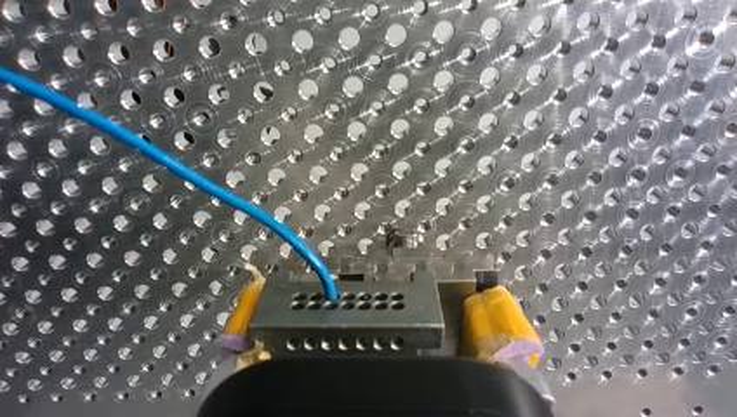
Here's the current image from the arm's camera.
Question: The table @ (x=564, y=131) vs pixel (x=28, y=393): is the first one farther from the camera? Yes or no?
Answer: no

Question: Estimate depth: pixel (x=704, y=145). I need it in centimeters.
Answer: Maybe 24.1 cm.

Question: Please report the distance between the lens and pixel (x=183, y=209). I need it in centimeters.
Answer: 26.0 cm from the camera.

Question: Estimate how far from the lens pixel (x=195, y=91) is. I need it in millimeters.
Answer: That's 236 mm.

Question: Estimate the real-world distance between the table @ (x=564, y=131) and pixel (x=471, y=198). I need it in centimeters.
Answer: approx 5.2 cm

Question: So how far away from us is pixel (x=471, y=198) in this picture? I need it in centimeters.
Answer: That's 25.5 cm.

